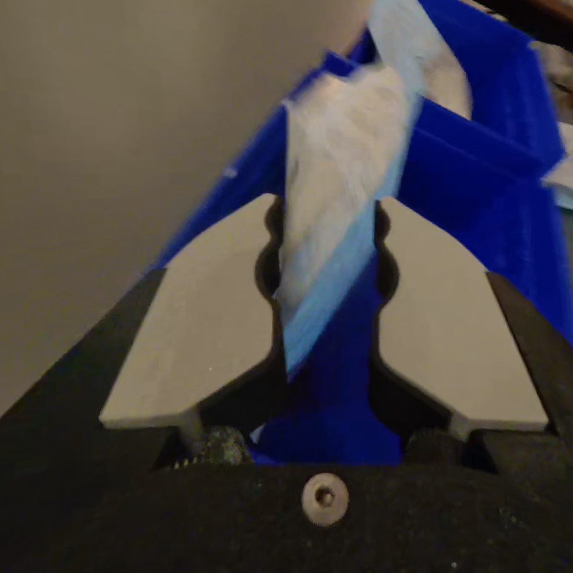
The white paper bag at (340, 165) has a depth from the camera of 142 millimetres.
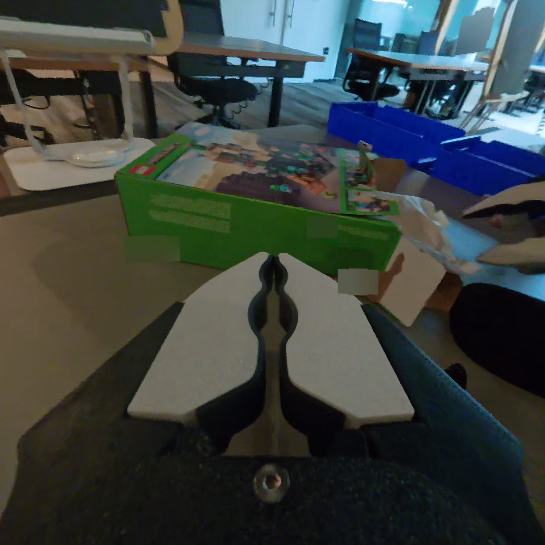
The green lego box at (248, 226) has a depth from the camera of 285 millimetres.
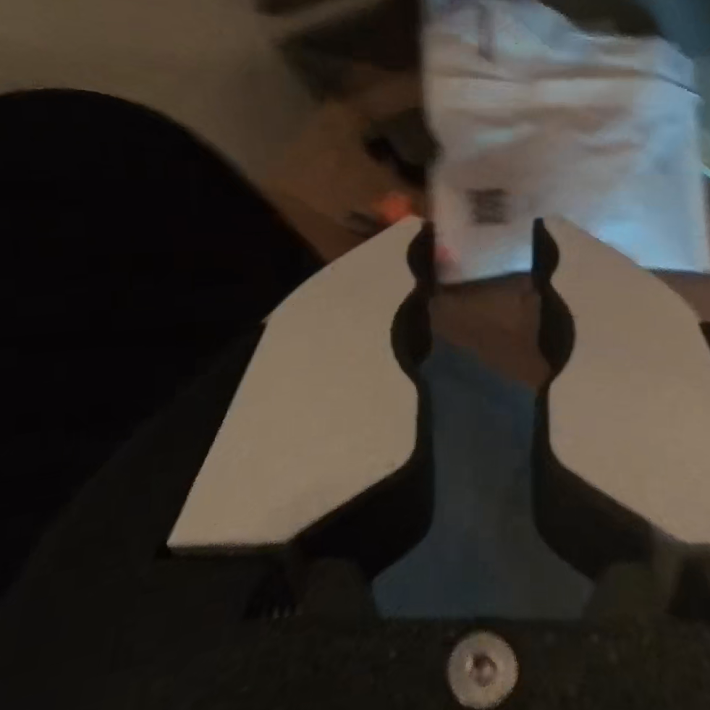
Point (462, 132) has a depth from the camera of 159 millimetres.
